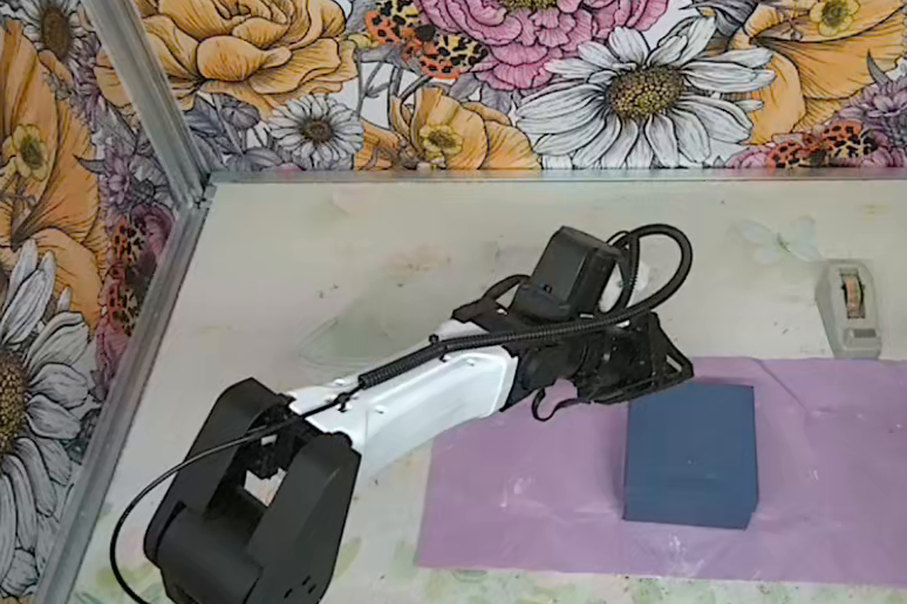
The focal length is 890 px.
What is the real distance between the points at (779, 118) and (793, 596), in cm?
62.2
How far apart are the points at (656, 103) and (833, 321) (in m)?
0.374
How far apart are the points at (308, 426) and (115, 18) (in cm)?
77.4
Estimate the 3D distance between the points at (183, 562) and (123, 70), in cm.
80.5
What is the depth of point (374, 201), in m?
1.228
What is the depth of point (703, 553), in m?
0.901
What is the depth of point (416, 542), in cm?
90.8
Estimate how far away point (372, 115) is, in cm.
121.3
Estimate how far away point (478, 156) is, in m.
1.272
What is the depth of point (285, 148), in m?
1.263
